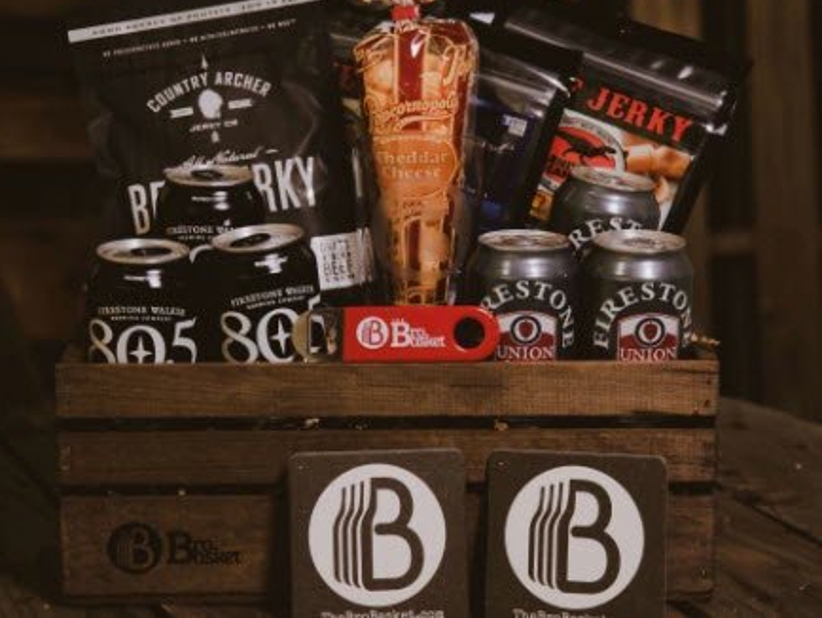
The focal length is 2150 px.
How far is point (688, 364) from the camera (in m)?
1.303
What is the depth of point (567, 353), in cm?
134.2
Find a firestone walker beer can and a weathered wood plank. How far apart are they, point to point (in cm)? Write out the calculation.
Firestone walker beer can: pixel (260, 292), depth ≈ 132.8 cm
Weathered wood plank: pixel (387, 389), depth ≈ 131.4 cm
Difference across the image ≈ 9.8 cm
Depth difference = 132.8 - 131.4 = 1.4 cm
Total distance = sqrt(difference across the image^2 + depth difference^2) = sqrt(9.8^2 + 1.4^2) = 9.9 cm
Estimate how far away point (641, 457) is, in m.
1.301
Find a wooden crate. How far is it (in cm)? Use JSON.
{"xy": [273, 416], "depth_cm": 132.2}
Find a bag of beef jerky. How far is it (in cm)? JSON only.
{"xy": [224, 109], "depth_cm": 155.7}
